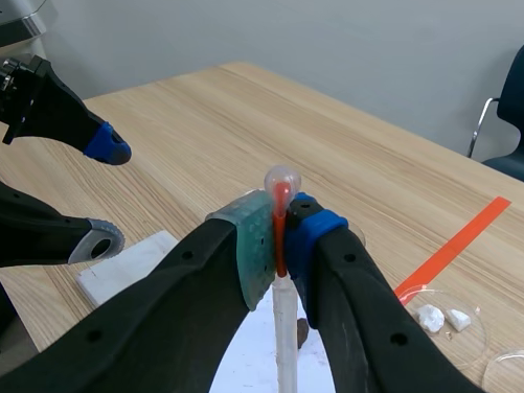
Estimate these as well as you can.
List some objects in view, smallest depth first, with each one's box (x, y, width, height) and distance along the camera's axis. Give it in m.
1. small brown object: [297, 318, 13, 32], 0.370 m
2. clear petri dish: [400, 285, 88, 84], 0.380 m
3. white chunk: [417, 304, 28, 29], 0.391 m
4. white chunk: [446, 309, 26, 23], 0.397 m
5. orange tape strip: [394, 198, 116, 100], 0.461 m

